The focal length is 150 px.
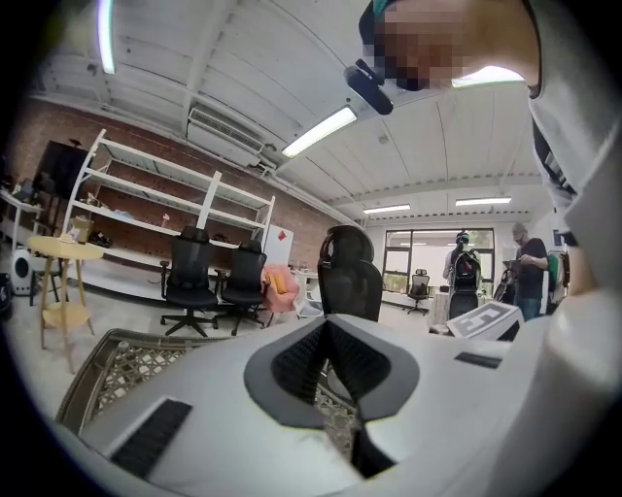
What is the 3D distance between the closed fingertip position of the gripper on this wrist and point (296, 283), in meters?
1.912

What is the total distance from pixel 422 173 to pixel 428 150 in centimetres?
52.1

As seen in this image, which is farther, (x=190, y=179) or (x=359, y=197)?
(x=359, y=197)

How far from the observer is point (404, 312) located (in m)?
2.868

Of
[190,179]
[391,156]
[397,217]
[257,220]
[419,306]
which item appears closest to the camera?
[190,179]

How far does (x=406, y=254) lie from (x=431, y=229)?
0.915 metres

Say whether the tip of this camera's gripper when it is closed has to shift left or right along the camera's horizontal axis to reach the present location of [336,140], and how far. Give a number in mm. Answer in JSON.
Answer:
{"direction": "right", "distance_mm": 251}

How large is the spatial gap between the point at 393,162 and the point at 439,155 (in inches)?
27.78

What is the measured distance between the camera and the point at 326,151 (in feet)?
6.684

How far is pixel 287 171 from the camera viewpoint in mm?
2696

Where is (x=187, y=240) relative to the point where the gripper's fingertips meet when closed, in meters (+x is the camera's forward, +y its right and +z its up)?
(1.043, -1.297, 0.106)

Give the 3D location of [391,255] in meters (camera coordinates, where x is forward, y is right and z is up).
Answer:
(3.630, 1.933, -0.271)

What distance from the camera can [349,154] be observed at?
2.020 metres

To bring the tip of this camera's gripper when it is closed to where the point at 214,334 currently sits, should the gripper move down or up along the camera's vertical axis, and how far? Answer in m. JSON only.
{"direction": "down", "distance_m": 0.774}

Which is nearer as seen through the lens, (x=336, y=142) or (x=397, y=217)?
(x=336, y=142)

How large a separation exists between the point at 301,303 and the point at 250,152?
2.186m

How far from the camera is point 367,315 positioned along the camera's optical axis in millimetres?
426

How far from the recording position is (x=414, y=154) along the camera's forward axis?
1.656 m

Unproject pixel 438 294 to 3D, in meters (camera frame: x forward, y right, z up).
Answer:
(1.286, 1.320, -0.539)

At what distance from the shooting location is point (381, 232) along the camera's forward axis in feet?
12.435

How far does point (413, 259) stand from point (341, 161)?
2.914 meters

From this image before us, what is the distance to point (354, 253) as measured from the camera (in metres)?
0.493

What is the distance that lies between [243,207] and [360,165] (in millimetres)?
2085

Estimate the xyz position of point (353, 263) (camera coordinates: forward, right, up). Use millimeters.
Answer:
(489, 120, -61)

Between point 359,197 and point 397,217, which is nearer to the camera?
point 359,197

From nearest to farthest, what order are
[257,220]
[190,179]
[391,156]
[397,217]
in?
[190,179]
[391,156]
[257,220]
[397,217]

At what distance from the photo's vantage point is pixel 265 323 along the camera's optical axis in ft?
5.011
